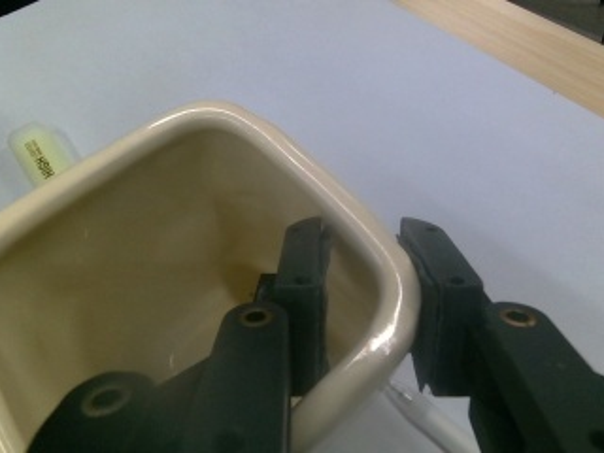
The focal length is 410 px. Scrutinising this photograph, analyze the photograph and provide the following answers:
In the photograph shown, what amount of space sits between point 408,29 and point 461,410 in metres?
0.281

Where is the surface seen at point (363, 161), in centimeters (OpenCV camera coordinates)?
(3.9, -4.1, 25.9)

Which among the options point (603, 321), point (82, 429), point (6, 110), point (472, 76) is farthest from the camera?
point (6, 110)

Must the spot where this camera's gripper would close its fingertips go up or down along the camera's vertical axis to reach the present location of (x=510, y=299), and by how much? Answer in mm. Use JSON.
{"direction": "down", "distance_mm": 31}

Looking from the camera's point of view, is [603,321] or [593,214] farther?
[593,214]

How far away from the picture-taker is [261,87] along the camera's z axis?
0.303m

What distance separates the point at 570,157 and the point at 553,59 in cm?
12.7

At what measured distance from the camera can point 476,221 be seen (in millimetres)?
229

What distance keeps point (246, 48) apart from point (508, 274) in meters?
0.257

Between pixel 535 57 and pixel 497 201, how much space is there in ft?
0.566

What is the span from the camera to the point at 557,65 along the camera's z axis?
318mm

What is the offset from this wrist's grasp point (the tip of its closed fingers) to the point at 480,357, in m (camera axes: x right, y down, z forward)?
(0.015, 0.015, -0.046)

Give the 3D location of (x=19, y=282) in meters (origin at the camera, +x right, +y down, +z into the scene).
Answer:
(-0.057, 0.011, 0.085)

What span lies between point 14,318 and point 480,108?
278mm

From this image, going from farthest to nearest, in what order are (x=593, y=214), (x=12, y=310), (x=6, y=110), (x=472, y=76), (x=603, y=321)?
(x=6, y=110)
(x=472, y=76)
(x=593, y=214)
(x=603, y=321)
(x=12, y=310)

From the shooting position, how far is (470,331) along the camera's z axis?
7.0cm

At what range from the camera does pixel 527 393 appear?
5.2 centimetres

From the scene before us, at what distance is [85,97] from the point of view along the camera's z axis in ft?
1.041

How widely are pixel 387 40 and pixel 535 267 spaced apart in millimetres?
207

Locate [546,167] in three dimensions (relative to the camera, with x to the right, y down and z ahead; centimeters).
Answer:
(15.1, -3.7, 24.4)

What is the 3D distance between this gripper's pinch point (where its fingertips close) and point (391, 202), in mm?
136

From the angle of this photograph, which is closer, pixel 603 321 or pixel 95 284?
pixel 95 284

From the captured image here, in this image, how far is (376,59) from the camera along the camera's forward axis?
308 mm

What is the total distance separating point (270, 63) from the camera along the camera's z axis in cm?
31.7

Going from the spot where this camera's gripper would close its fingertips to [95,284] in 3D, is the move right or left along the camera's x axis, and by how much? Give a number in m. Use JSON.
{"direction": "left", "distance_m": 0.065}

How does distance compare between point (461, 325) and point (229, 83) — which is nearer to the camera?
point (461, 325)

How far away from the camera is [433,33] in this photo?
0.318m
